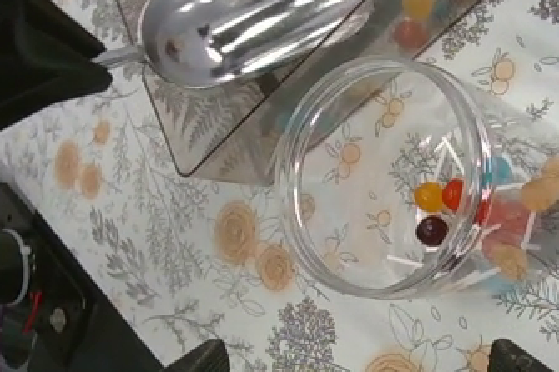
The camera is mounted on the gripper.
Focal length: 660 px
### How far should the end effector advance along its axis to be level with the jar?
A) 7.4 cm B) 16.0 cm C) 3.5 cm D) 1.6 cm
B) 16.0 cm

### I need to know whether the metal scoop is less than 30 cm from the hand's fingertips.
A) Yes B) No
A) Yes

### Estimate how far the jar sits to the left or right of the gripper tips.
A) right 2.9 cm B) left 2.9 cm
A) right 2.9 cm

